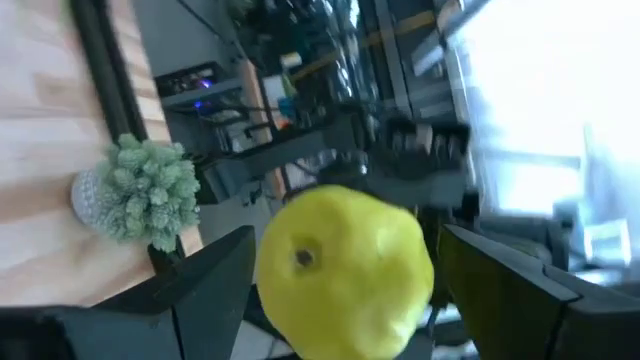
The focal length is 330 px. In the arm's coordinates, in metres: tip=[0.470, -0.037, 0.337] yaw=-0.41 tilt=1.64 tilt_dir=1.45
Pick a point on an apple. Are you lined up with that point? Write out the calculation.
Apple: pixel (345, 269)
Going straight down, the gripper lands at: (289, 254)
Offset right in the picture ~ 0.006 m
Offset up in the picture ~ -0.012 m
Picture right, in the arm's axes = (cos(yaw), sin(yaw)) = (cos(-0.41), sin(-0.41)) = (0.917, -0.399)
Picture up, in the arm's axes = (-sin(yaw), cos(yaw)) = (0.399, 0.917)
Move = offset right * picture right + offset up * picture up = 0.006 * (0.917, -0.399) + (-0.012) * (0.399, 0.917) = (0.001, -0.013) m
Target = tip + move = (0.470, -0.037) + (0.001, -0.013) = (0.471, -0.050) m
Distance to move = sqrt(0.001**2 + (-0.013)**2) = 0.013 m
Lined up (within 0.02 m)? 0.013 < 0.02, so yes
